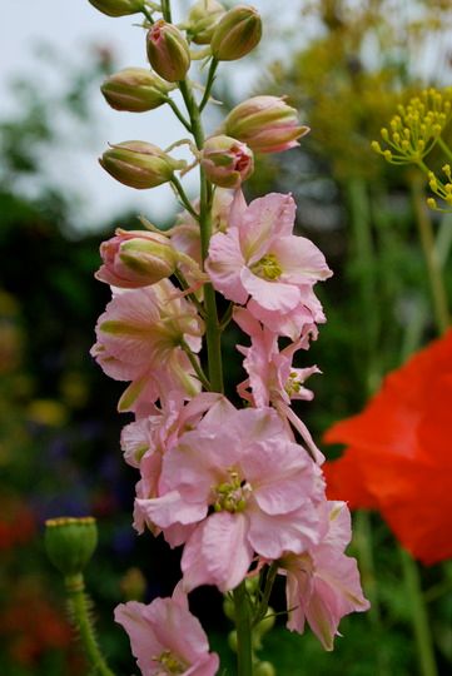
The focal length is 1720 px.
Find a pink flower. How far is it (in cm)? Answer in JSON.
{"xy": [237, 495], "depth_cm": 34.2}
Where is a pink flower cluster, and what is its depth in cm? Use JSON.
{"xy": [219, 442], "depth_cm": 34.1}
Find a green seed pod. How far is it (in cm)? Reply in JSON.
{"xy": [70, 542], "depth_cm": 42.6}
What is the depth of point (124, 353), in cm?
36.6
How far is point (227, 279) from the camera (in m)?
0.34
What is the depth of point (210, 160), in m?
0.35
